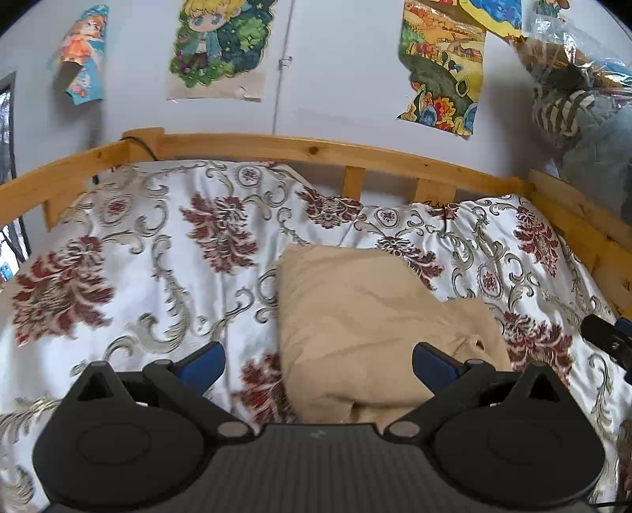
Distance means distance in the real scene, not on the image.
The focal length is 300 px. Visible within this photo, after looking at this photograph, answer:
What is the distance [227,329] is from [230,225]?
21.3 cm

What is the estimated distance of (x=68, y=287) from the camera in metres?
0.252

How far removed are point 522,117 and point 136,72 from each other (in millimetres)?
1133

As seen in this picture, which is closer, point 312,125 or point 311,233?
point 311,233

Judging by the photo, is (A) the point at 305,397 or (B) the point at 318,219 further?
(B) the point at 318,219

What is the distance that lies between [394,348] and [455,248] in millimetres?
397

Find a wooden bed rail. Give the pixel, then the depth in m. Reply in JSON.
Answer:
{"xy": [316, 152], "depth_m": 0.645}

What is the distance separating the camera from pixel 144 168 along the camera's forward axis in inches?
18.60

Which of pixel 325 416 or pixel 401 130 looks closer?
pixel 325 416

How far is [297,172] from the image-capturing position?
683mm

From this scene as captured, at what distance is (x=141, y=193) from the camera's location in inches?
16.29

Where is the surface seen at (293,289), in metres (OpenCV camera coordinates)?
(-0.031, 0.019, 0.344)

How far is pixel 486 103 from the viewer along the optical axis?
642 mm

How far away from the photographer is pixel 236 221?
0.506 metres

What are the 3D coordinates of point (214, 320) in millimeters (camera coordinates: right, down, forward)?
(-133, 59, 353)

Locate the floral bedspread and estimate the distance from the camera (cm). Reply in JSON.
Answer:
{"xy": [158, 253], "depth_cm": 37.1}

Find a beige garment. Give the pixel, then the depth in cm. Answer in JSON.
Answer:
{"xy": [363, 324], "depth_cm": 30.6}

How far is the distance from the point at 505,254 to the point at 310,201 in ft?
1.462

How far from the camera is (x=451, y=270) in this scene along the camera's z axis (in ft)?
1.712

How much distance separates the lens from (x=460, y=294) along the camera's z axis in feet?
1.620
